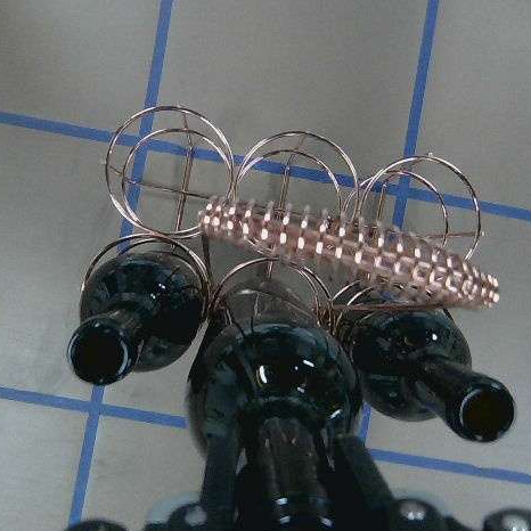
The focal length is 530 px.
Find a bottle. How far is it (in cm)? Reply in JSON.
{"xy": [141, 302], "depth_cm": 26.2}
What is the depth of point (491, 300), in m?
0.158
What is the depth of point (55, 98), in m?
0.461
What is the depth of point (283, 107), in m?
0.468
